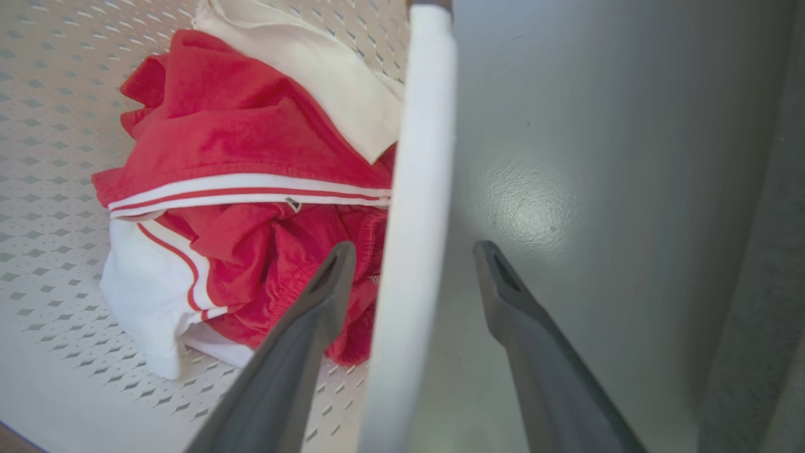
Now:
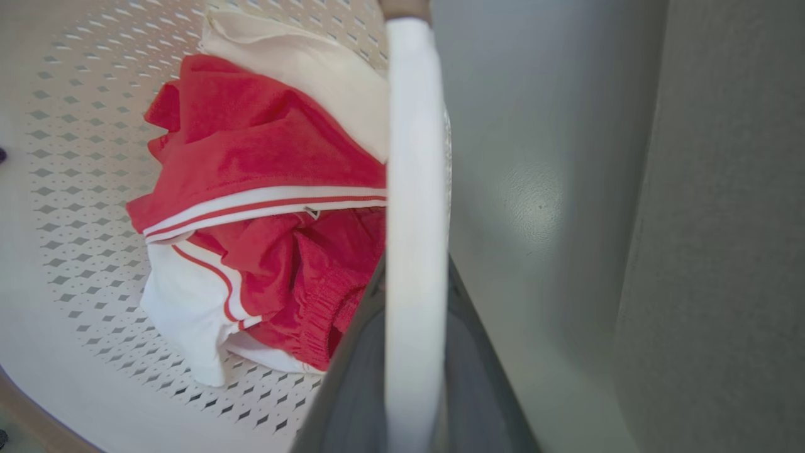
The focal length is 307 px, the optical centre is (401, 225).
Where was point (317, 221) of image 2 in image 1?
moved
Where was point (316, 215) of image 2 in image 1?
moved
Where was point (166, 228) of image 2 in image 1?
moved
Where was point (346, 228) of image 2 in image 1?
moved
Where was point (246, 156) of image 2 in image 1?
moved
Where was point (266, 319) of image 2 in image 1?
moved
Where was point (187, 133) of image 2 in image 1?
moved
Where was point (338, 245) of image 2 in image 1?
moved
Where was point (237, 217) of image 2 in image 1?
moved
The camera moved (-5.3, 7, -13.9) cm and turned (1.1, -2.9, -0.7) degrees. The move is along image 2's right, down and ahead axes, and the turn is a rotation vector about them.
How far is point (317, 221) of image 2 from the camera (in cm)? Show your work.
In image 1: it moved, so can't triangulate
Depth by eye ≈ 17.5 cm
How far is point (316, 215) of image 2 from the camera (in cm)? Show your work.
In image 1: it moved, so can't triangulate
Depth by eye ≈ 16.7 cm
